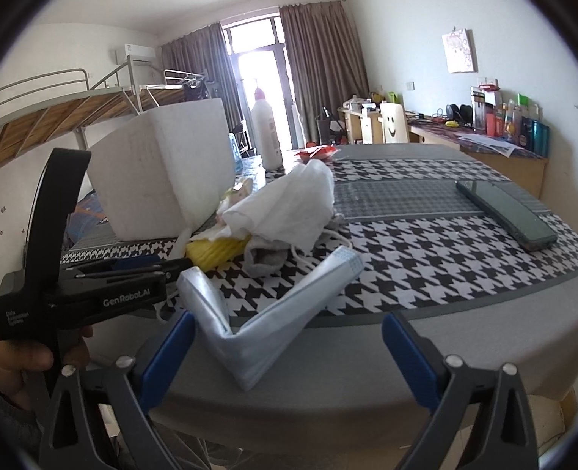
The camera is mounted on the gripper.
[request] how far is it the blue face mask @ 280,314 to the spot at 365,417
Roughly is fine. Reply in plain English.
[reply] Best guess: 68 millimeters.
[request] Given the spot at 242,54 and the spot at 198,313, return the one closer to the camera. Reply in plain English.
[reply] That would be the spot at 198,313.
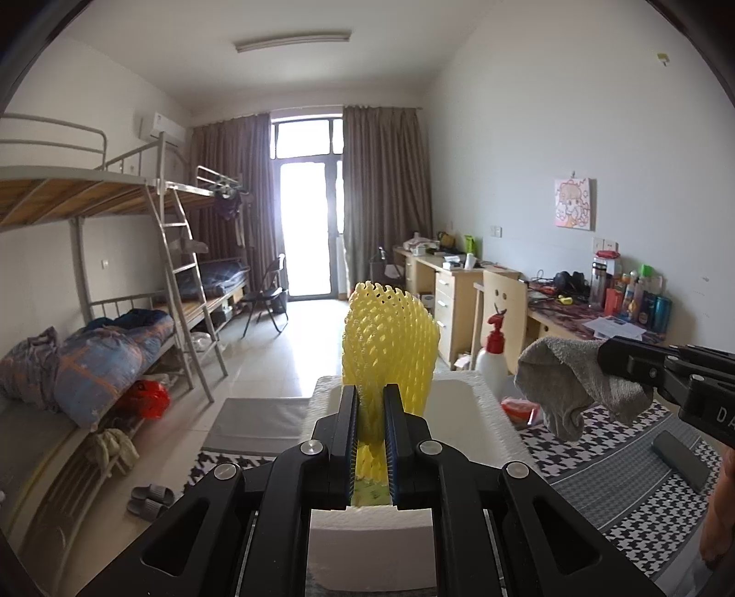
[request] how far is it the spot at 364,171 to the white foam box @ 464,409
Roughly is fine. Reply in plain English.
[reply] Best guess: 3683 millimeters.
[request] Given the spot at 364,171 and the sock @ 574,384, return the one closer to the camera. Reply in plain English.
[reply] That would be the sock @ 574,384.
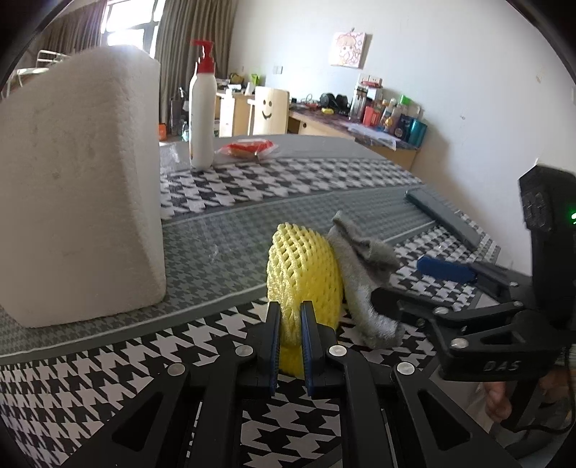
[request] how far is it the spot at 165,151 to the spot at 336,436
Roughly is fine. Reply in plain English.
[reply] Best guess: 460 millimeters.
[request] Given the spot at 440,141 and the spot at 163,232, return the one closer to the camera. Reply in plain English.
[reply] That would be the spot at 163,232.
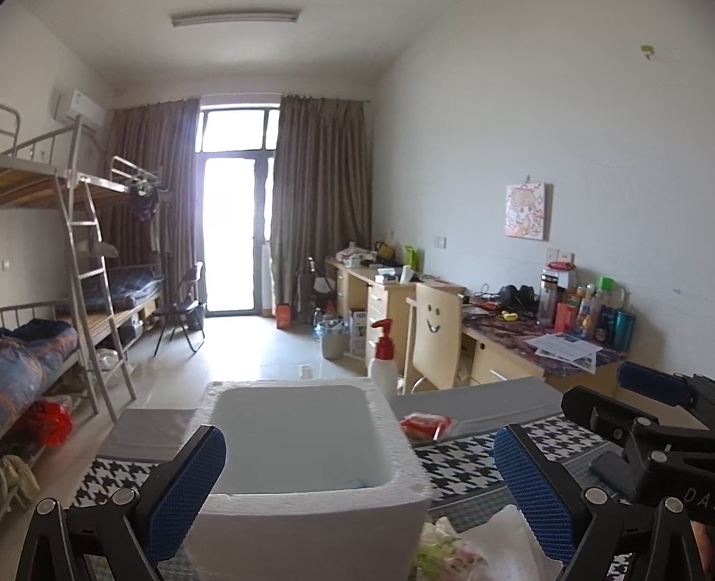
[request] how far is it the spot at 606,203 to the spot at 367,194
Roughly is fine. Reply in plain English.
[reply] Best guess: 3067 millimeters.
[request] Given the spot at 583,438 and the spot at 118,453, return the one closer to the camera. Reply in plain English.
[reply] That would be the spot at 118,453.
